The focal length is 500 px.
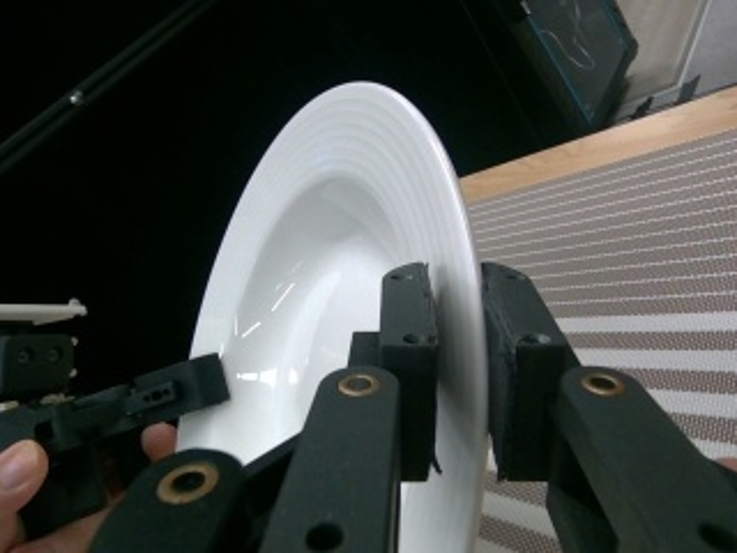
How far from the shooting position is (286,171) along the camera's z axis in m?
0.20

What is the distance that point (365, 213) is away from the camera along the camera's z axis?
6.78 inches

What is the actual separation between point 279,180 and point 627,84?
5.889ft

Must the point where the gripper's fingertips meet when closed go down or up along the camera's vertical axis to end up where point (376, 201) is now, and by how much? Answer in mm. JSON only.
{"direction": "up", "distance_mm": 30}

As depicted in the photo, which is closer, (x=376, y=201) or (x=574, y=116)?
(x=376, y=201)

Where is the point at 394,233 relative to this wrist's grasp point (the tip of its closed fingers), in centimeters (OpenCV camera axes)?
(-1.1, -1.9, 3.4)

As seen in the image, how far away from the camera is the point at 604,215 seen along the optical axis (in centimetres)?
33.7

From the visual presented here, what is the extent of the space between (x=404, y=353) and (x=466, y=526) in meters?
0.03

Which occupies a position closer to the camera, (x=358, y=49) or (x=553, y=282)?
(x=553, y=282)

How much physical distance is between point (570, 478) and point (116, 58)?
1.28 m

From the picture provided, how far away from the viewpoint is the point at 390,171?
0.435ft

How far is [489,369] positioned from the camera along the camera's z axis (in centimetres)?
8.3

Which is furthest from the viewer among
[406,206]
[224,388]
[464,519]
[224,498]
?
[224,388]

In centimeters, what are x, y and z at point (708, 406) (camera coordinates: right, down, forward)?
(14.8, 5.7, 20.5)

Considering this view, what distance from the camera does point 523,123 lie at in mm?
1454

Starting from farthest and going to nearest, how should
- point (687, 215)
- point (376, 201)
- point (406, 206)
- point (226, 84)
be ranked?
point (226, 84) > point (687, 215) > point (376, 201) > point (406, 206)

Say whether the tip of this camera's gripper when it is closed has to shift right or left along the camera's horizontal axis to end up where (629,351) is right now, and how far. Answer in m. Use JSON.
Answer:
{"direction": "right", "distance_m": 0.118}

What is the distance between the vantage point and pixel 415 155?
11.0 centimetres

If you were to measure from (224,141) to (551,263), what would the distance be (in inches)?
43.54

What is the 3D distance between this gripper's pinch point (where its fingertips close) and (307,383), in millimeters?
108

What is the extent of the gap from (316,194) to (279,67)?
4.174ft

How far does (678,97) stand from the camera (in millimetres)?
1371

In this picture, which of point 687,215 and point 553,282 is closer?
point 687,215

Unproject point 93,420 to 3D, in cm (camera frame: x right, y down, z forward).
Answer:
(-11.7, 6.1, 22.3)

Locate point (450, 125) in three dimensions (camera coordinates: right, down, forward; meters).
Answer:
(0.246, -0.450, 1.477)

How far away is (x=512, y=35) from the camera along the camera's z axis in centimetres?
131.0

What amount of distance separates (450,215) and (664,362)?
0.20m
